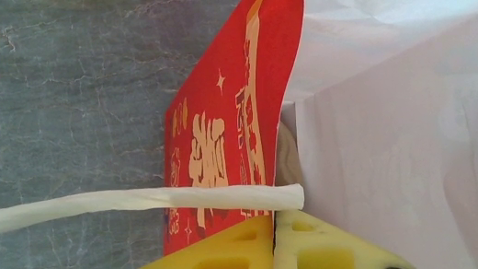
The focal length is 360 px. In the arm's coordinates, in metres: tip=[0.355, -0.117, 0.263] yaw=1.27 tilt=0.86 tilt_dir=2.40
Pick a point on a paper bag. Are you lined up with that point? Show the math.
Paper bag: pixel (415, 38)
Where the gripper would land, going straight down: (157, 214)
Error right in the image: about 0.090 m
Error up in the image: about 0.085 m
Image right, in the arm's axes = (cos(yaw), sin(yaw)) = (cos(1.27), sin(1.27)) = (0.296, 0.955)
Image up, in the arm's axes = (-sin(yaw), cos(yaw)) = (-0.955, 0.296)
Move = error right * image right + error up * image up = 0.090 * (0.296, 0.955) + 0.085 * (-0.955, 0.296) = (-0.055, 0.111) m
New position = tip + move = (0.355, -0.117) + (-0.055, 0.111) = (0.300, -0.006) m
Distance to move = sqrt((-0.055)^2 + 0.111^2) = 0.124 m
Lined up (within 0.02 m)? 0.124 >= 0.02, so no
